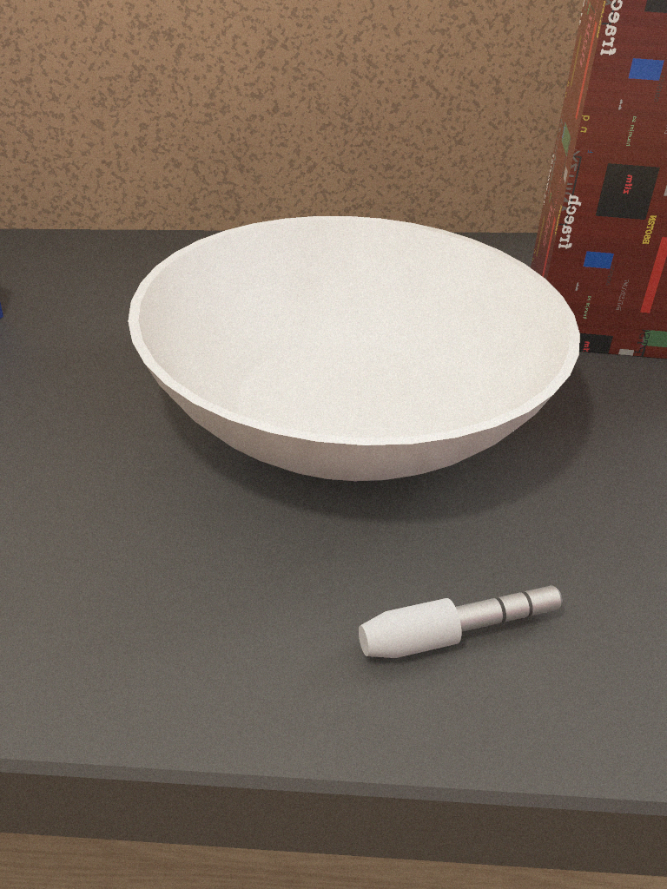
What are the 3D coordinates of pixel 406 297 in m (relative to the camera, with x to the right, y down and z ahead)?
(0.027, -0.054, 0.327)

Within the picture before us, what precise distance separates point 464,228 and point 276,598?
244 millimetres

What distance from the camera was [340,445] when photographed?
22.2cm

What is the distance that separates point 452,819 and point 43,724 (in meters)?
0.094

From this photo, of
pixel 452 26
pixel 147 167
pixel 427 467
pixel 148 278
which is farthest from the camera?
pixel 147 167

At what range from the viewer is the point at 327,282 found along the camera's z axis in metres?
0.329

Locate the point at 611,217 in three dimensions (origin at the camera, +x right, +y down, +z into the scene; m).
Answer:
(0.095, -0.078, 0.303)

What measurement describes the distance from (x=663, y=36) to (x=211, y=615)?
0.216 meters

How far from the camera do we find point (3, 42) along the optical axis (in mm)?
351

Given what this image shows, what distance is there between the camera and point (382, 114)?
0.380m

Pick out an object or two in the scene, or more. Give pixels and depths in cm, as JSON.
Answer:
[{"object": "plug", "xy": [447, 622], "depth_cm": 21.5}]

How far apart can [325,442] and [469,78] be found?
8.84 inches

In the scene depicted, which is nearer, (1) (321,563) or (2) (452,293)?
(1) (321,563)

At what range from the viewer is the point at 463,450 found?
0.772 feet

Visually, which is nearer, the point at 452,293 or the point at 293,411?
the point at 293,411

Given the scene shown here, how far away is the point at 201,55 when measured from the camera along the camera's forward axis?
14.16 inches

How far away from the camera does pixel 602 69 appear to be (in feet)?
0.901

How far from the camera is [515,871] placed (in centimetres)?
83.5
